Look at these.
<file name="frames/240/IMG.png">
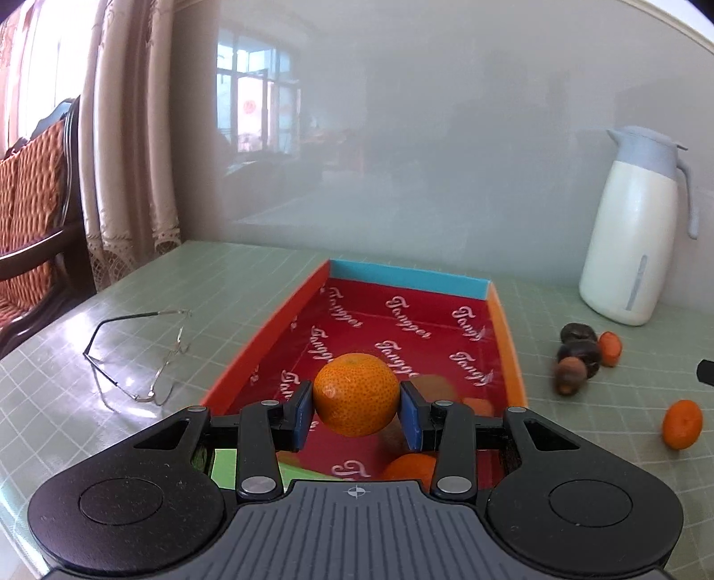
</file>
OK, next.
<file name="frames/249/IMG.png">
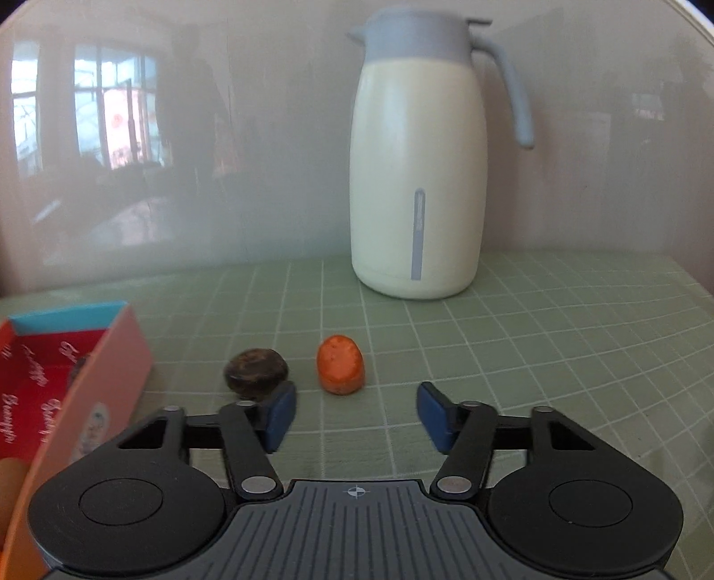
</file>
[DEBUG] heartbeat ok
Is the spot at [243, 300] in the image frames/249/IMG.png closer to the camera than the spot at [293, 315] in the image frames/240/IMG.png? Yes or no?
no
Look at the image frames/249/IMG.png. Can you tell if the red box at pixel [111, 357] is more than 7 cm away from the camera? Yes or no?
yes
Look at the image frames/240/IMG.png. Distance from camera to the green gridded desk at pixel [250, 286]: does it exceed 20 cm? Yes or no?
yes
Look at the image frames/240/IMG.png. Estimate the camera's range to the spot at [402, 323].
33.2 cm
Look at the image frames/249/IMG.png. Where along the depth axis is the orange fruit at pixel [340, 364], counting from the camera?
19.7 cm
